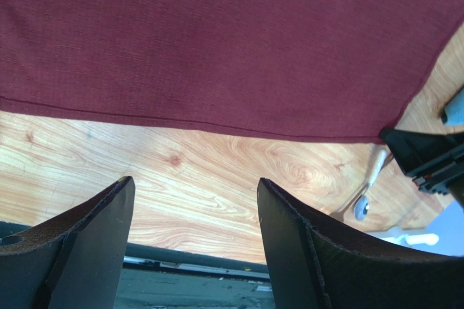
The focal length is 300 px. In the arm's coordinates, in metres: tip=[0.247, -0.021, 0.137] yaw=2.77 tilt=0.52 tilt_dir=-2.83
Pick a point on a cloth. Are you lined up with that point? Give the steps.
Cloth: at (278, 57)
Spot straight below the gripper: (133, 92)
Offset right in the picture ≈ 0.142 m
Offset up in the picture ≈ 0.015 m
Picture right, in the arm's axes = (cos(yaw), sin(yaw)) = (cos(2.77), sin(2.77)) = (-0.932, 0.363)
Picture up, in the arm's axes = (-sin(yaw), cos(yaw)) = (-0.363, -0.932)
Move = offset right × picture right + offset up × picture up = 0.142 × (-0.932, 0.363) + 0.015 × (-0.363, -0.932) = (-0.138, 0.038) m
New position = tip + move = (0.247, -0.021) + (-0.138, 0.038) = (0.109, 0.017) m
Length of the move = √((-0.138)² + 0.038²) = 0.143 m
Lined up (within 0.02 m)? 0.143 ≥ 0.02, so no
